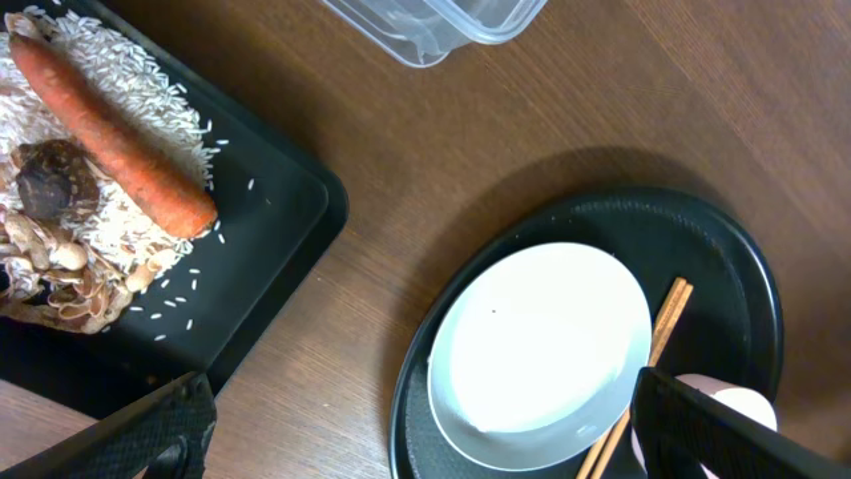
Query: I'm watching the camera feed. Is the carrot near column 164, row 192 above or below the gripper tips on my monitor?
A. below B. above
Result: B.
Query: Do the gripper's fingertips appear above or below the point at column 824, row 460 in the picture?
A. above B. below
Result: A.
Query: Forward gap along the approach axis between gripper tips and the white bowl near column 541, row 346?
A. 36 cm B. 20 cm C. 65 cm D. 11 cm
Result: B.
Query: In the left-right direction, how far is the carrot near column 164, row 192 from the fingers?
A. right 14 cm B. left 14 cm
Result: B.
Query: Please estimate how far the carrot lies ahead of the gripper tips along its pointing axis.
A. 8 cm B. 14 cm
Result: B.
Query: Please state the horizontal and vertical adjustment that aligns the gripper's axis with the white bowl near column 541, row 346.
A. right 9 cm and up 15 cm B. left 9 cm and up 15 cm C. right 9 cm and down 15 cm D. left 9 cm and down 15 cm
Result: C.
